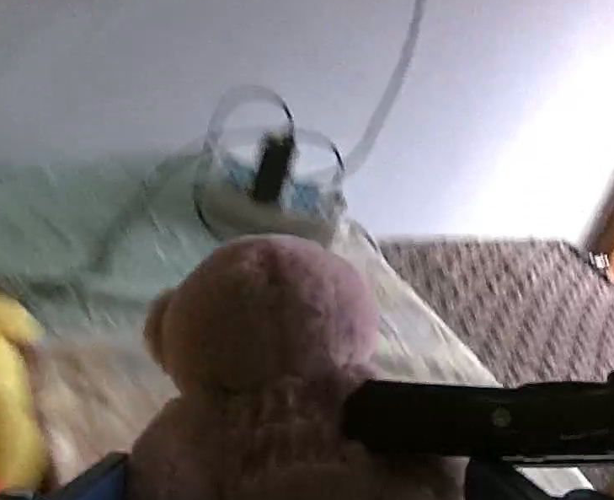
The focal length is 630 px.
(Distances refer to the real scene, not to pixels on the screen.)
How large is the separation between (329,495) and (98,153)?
2.210 ft

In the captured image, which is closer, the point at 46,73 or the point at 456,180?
the point at 46,73

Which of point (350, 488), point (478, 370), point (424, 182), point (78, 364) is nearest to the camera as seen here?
point (350, 488)

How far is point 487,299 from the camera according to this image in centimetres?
100.3

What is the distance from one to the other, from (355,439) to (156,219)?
56.8 cm

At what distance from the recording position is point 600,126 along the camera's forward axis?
1.213 m

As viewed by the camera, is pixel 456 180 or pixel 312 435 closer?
pixel 312 435

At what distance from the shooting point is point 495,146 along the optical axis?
3.554 feet

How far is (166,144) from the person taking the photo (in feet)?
2.501

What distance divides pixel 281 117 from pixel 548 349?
0.538 metres

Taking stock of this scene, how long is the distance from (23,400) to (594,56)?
116.6 cm

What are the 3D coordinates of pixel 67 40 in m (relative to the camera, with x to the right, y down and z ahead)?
(-0.258, -0.231, 0.622)

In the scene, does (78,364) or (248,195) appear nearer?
(78,364)

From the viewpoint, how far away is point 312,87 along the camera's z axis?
822mm

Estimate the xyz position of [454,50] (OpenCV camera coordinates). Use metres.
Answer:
(0.222, -0.307, 0.904)

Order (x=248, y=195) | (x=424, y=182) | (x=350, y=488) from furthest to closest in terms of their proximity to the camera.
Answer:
1. (x=424, y=182)
2. (x=248, y=195)
3. (x=350, y=488)

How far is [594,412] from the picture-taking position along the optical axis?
0.118m

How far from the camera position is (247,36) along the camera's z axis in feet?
2.401

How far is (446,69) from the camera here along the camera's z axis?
0.922m

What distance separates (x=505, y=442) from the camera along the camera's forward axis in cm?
12.0

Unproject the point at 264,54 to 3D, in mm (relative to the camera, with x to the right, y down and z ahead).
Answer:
(-54, -245, 759)

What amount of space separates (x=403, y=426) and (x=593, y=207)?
4.696ft

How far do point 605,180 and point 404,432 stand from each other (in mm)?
1409
